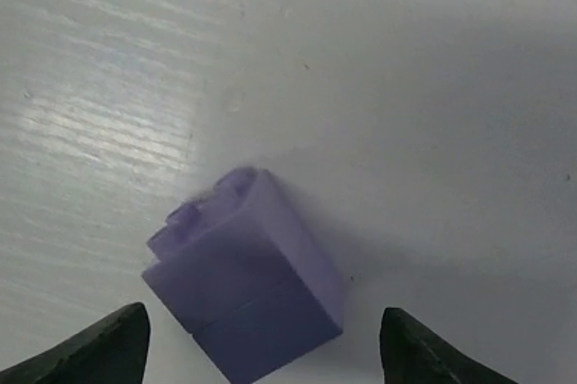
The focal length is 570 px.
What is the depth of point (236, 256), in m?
0.126
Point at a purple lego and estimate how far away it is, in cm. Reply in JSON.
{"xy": [243, 275], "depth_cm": 12.7}
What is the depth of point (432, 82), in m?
0.138
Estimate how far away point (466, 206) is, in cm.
14.9
